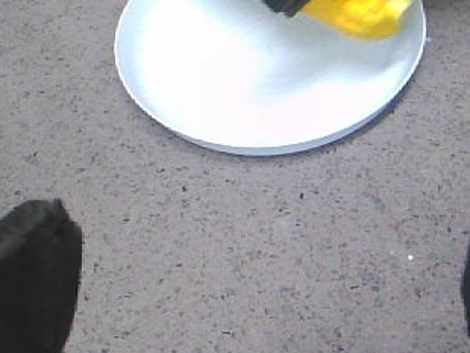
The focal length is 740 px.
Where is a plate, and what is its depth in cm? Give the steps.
Location: (238, 76)
Edge pixels: (116, 33), (400, 90)
Size in pixels = sqrt((400 - 116)^2 + (90 - 33)^2) = 290 px
Physical size: about 17.1 cm
Distance from the camera = focal length * physical size / size in pixels = 740 * 17.1 / 290 = 43.6 cm
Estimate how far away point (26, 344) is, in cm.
9.5
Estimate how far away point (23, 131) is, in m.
0.423
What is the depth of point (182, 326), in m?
0.336
